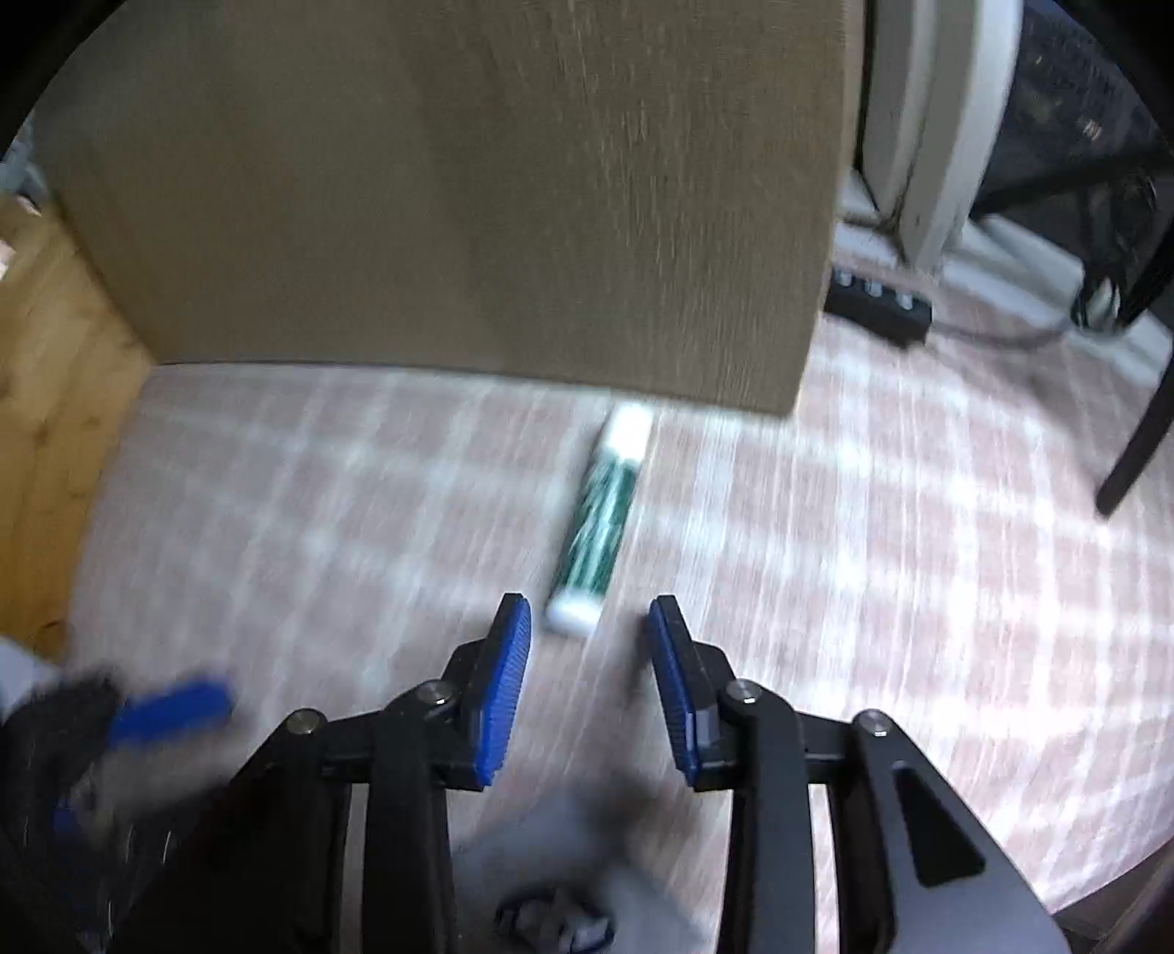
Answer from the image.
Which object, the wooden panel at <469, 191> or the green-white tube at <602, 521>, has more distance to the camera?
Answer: the green-white tube
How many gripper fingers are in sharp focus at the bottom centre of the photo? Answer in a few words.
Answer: Two fingers
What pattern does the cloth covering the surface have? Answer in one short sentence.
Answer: It has a plaid pattern of pale lines on a pinkish background.
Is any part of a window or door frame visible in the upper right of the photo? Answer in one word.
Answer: Yes
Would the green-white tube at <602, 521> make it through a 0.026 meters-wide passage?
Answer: yes
